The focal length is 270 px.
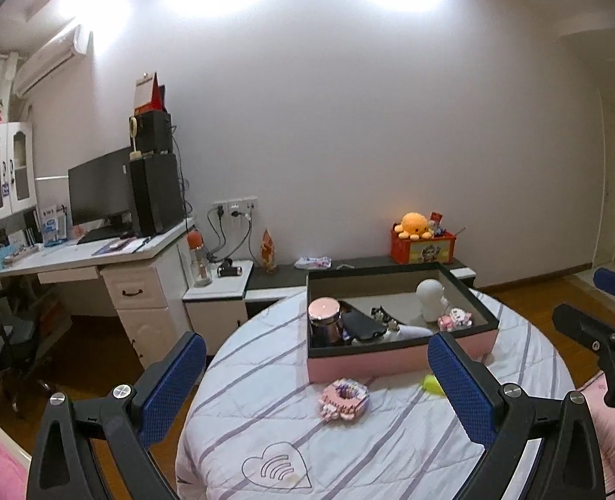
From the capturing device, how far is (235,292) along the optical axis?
3.835 ft

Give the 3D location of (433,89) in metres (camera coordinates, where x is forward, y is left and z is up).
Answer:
(1.234, -0.720, 0.937)

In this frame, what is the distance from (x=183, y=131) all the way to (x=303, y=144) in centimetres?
66.3

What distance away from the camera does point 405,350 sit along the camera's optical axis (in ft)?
1.014

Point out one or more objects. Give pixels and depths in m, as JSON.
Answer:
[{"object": "desk", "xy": [103, 253], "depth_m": 0.917}, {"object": "striped quilt", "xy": [365, 458], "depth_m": 0.208}, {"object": "pink box", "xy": [391, 362], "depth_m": 0.315}]

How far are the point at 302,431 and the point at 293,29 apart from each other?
5.351 ft

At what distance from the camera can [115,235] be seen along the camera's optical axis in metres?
1.138

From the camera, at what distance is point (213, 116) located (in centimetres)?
123.4

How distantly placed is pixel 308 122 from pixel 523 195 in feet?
5.240

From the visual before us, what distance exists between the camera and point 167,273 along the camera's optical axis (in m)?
1.032

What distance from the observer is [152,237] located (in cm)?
104.1

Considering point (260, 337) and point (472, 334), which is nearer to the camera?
point (472, 334)

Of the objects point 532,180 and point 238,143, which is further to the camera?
point 532,180

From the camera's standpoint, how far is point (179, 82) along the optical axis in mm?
1146

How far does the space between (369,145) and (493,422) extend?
1.451 m

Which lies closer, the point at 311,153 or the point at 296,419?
the point at 296,419

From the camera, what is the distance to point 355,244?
4.982 ft

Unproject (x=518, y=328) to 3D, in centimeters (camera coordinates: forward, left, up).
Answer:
(35.0, -37.0, -13.6)
